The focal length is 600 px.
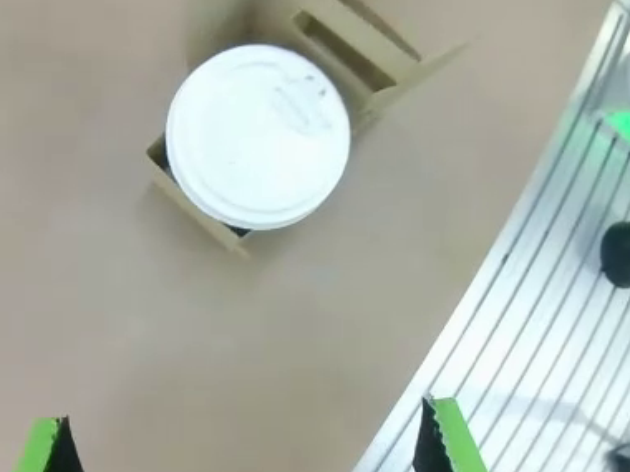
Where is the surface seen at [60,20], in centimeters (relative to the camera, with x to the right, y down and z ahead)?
(-20.6, -18.2, 44.6)

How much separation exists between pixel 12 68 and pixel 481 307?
52.1 centimetres

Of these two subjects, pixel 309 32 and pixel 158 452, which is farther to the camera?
pixel 158 452

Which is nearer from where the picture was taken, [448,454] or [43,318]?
[448,454]

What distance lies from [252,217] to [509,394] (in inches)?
18.63

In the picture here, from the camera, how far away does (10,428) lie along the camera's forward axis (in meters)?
0.404

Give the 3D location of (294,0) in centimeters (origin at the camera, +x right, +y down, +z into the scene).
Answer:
(-0.8, -11.7, 28.5)

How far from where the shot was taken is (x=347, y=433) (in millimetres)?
456

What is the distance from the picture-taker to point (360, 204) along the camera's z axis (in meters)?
0.478

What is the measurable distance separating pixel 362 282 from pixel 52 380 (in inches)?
9.93

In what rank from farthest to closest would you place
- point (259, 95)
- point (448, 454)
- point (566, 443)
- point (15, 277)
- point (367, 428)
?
point (566, 443) > point (367, 428) > point (15, 277) > point (259, 95) > point (448, 454)

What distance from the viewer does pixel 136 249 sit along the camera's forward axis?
1.442 feet

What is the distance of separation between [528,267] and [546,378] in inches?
5.08

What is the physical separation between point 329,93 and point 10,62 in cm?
30.3

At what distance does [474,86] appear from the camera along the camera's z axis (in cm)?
51.2

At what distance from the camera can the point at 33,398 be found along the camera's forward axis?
411mm

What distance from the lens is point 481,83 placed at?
0.514 meters

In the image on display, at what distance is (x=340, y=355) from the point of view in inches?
18.16

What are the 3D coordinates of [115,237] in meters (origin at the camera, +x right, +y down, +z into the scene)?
(-0.150, 0.000, 0.437)

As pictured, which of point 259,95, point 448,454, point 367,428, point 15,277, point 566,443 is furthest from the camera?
point 566,443

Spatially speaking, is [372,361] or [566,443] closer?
[372,361]

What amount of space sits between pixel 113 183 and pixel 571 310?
52.5cm

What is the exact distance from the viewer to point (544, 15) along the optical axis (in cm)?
54.0
